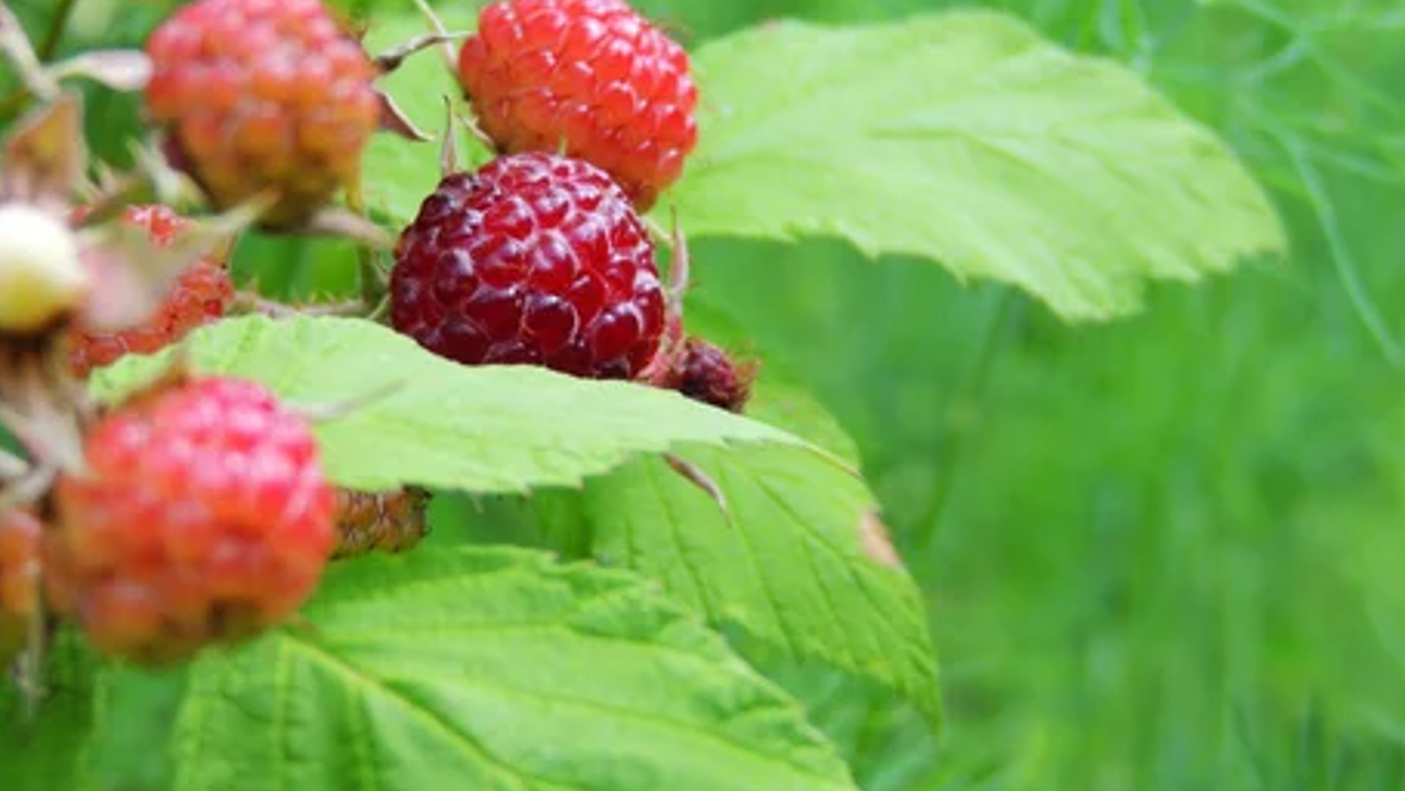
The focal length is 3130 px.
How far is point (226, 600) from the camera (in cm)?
12.7
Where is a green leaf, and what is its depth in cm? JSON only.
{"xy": [443, 406], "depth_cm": 14.0}
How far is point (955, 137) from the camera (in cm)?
18.9
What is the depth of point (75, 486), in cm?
12.7
